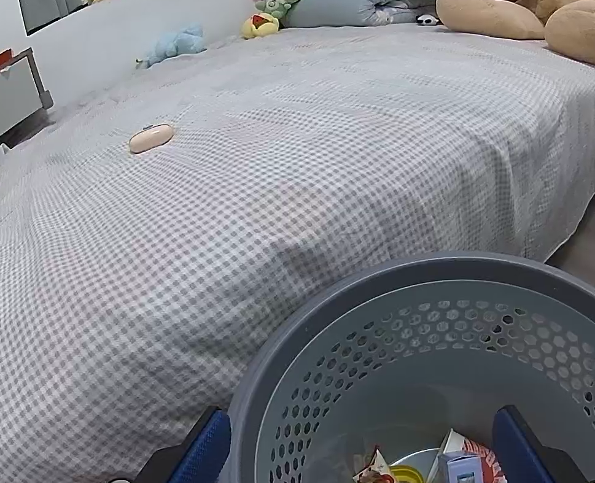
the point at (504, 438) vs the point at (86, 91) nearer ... The point at (504, 438)
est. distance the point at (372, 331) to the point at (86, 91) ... 150.7 centimeters
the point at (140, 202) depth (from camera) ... 27.7 centimeters
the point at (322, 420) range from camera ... 25.6 centimeters
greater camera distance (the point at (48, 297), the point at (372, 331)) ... The point at (372, 331)
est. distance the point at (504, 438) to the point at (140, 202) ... 27.9 centimeters
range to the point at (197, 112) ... 45.3 centimeters
